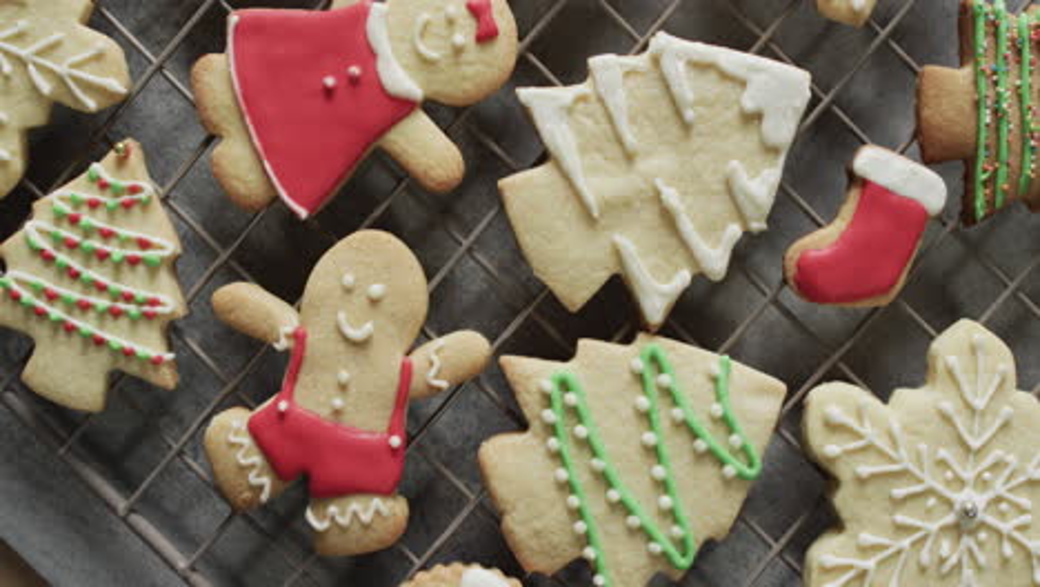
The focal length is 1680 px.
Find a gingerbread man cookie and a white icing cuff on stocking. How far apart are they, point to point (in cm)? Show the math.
Gingerbread man cookie: at (338, 392), depth ≈ 49.3 cm
White icing cuff on stocking: at (901, 176), depth ≈ 49.3 cm
Gap in the image plane ≈ 17.7 cm
Depth gap = 49.3 - 49.3 = 0.0 cm
Total distance = sqrt(gap in the image plane^2 + depth gap^2) = sqrt(17.7^2 + 0.0^2) = 17.7 cm
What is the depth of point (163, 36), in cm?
53.0
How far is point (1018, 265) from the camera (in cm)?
53.7
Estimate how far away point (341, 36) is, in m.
0.492
